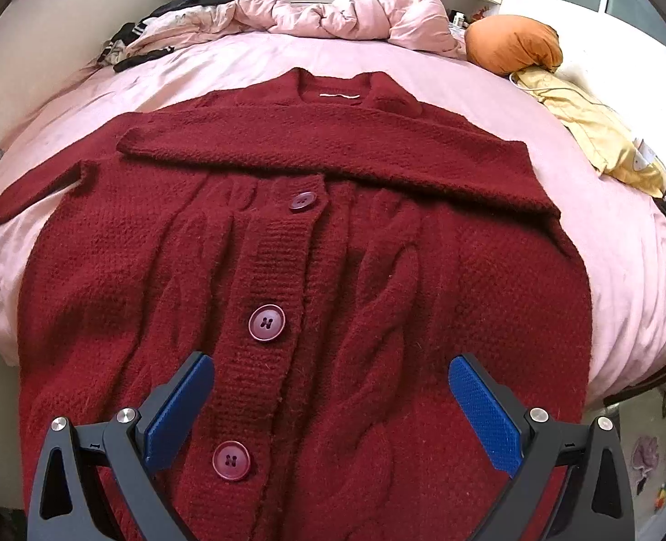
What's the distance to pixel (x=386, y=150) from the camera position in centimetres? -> 24.6
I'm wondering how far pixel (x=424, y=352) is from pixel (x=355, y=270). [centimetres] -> 6.3
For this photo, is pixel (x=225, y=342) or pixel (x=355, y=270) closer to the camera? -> pixel (x=225, y=342)
